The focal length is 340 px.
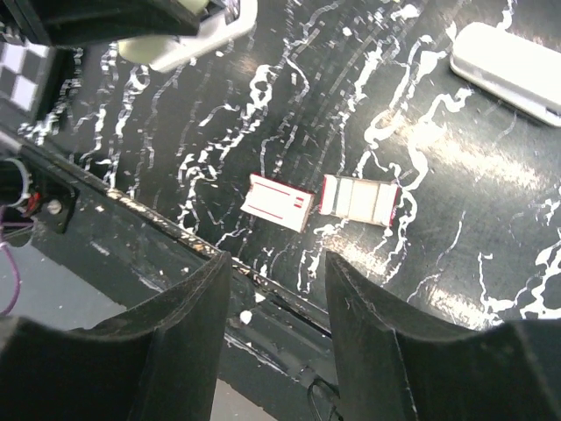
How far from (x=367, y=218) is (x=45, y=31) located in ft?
0.888

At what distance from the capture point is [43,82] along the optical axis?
43.0 centimetres

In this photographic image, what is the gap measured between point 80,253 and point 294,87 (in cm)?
35.6

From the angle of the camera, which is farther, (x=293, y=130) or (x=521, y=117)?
(x=293, y=130)

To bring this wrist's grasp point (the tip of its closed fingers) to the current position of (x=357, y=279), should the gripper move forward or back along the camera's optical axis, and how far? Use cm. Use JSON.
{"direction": "back", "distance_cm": 4.0}

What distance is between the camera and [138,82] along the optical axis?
16.03 inches

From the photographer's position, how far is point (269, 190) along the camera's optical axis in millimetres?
350

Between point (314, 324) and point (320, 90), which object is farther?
point (314, 324)

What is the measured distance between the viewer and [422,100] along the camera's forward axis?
30.6 cm

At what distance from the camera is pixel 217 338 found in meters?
0.117

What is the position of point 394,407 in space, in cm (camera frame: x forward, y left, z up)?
(6.5, -2.2, -3.7)

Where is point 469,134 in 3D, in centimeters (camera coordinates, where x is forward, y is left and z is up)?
(29.5, -16.3, 6.9)

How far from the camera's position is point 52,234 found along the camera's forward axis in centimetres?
47.6

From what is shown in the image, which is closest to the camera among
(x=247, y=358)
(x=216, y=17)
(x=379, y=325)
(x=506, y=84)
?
(x=379, y=325)

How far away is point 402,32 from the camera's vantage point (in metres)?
0.306

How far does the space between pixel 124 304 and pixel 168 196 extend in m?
0.158

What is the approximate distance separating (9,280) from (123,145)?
301 millimetres

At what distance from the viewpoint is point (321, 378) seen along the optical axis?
0.361 meters

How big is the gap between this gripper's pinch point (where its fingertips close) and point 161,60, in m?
0.178

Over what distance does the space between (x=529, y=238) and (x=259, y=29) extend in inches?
12.55

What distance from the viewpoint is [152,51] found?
0.233m

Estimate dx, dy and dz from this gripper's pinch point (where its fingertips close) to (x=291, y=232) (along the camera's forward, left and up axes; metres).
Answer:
(0.208, -0.012, 0.000)

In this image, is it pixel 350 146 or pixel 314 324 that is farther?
pixel 314 324

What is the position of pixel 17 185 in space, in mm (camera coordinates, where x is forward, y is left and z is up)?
(453, 350, 38)

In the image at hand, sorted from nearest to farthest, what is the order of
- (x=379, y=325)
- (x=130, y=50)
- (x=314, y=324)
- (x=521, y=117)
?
(x=379, y=325) → (x=130, y=50) → (x=521, y=117) → (x=314, y=324)

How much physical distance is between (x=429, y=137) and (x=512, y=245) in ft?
0.382

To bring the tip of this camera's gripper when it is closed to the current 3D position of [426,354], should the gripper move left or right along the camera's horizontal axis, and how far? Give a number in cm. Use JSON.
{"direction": "right", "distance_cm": 2.1}
